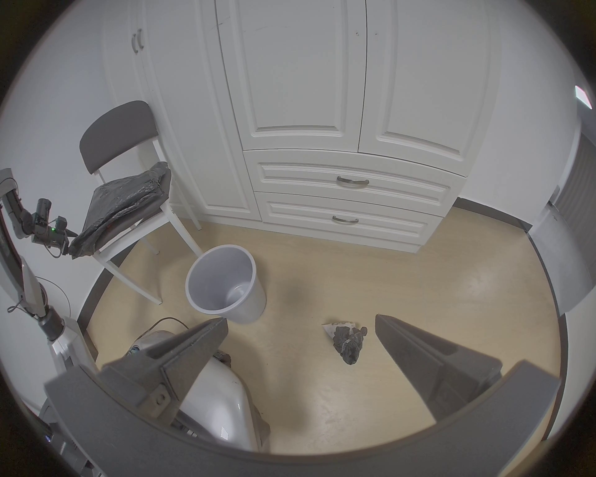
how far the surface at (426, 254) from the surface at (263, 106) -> 97.1 cm
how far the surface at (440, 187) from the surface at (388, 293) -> 45.7 cm
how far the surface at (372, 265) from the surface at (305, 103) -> 68.1 cm
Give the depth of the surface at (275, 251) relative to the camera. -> 77.9 cm
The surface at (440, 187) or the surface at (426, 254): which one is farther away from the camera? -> The surface at (426, 254)
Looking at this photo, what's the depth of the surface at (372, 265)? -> 69.3 cm
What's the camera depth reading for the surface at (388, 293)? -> 59.6 cm
